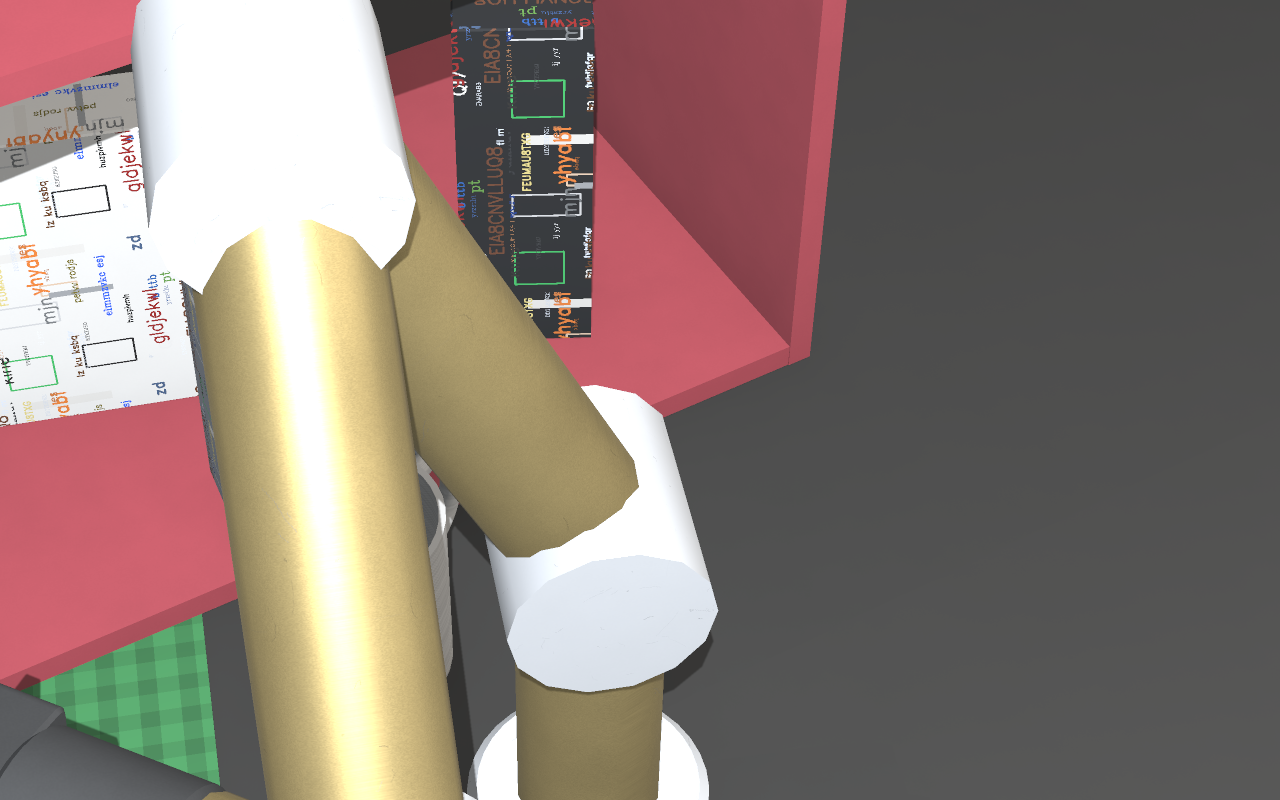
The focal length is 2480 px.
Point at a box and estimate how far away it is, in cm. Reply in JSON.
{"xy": [528, 149], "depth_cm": 112.7}
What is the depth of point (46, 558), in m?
1.114
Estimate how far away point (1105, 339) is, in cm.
124.5
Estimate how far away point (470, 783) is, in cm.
101.4
